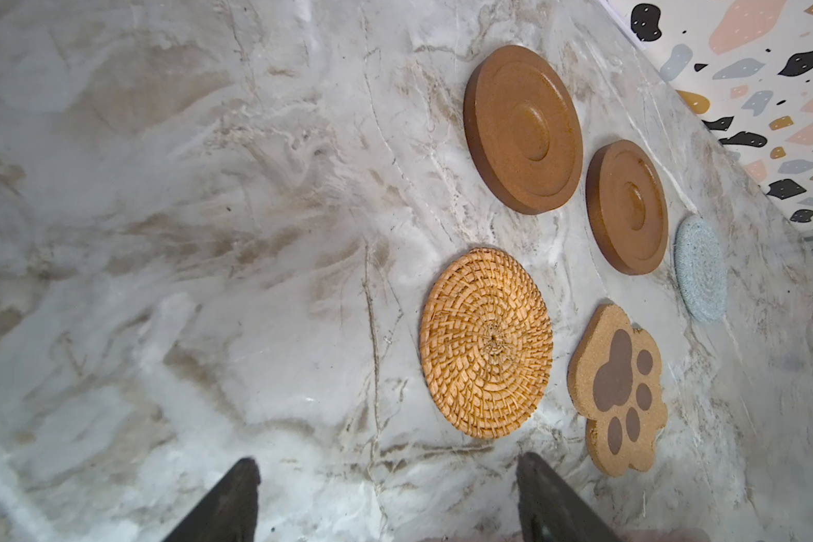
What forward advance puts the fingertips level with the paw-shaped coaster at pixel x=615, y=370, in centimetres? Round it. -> 15 cm.
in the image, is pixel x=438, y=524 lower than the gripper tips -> Yes.
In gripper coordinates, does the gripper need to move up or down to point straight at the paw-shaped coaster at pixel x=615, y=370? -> Down.
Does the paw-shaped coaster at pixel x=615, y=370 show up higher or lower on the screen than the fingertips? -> Higher.
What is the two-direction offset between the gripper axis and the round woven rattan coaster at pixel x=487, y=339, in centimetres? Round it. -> Right by 6 cm; down by 4 cm.
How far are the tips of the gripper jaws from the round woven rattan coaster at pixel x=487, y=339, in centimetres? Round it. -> 13 cm.
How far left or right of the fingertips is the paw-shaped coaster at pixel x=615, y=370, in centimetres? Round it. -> Right by 18 cm.
